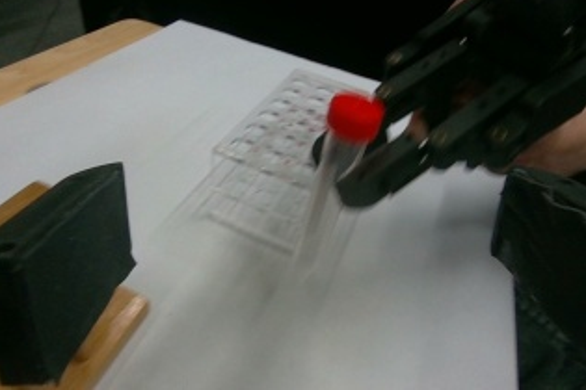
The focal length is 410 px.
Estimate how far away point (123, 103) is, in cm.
44.3
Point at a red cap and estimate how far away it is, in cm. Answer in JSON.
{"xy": [356, 110], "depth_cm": 15.6}
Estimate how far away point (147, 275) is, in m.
0.282
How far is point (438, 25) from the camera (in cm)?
21.0
